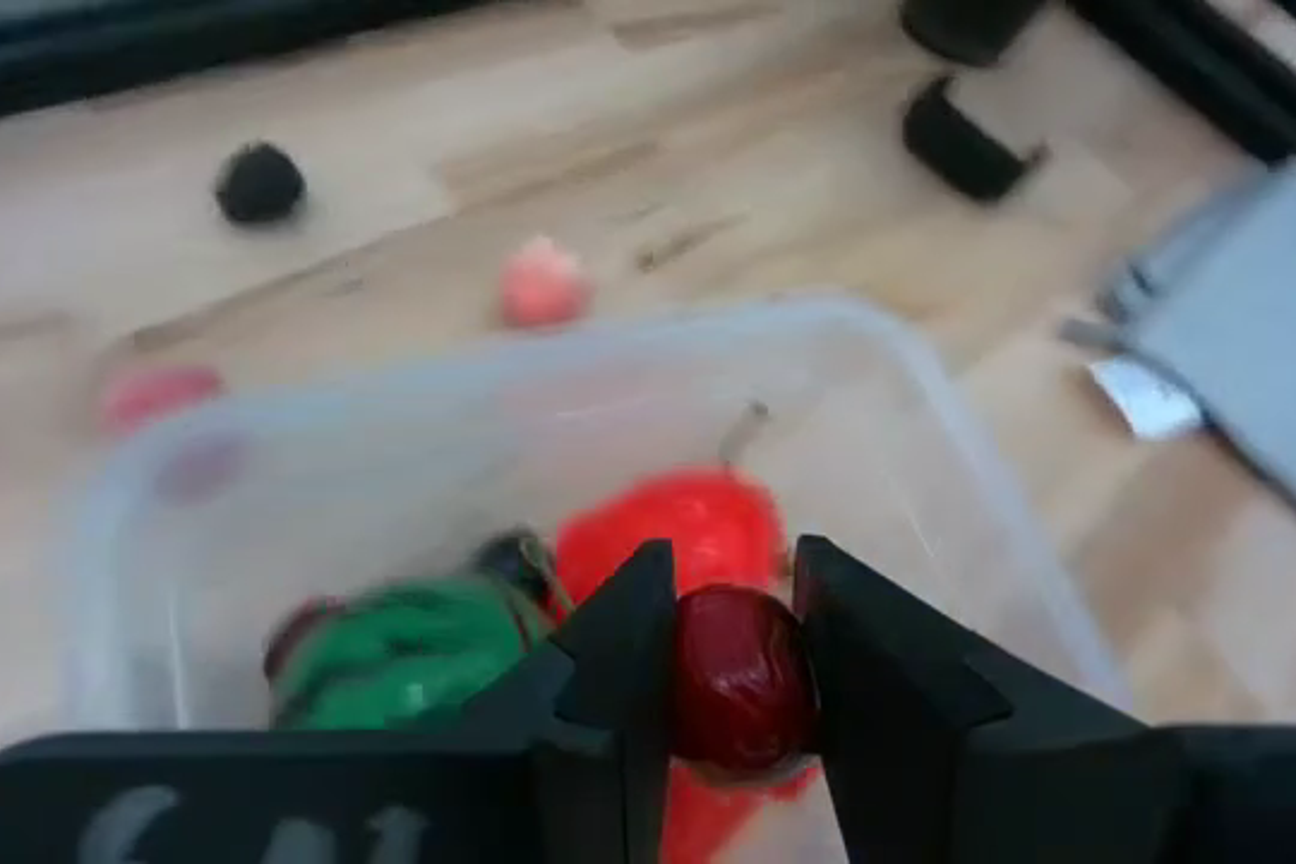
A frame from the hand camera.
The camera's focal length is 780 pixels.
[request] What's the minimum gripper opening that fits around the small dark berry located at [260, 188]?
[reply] 0.027 m
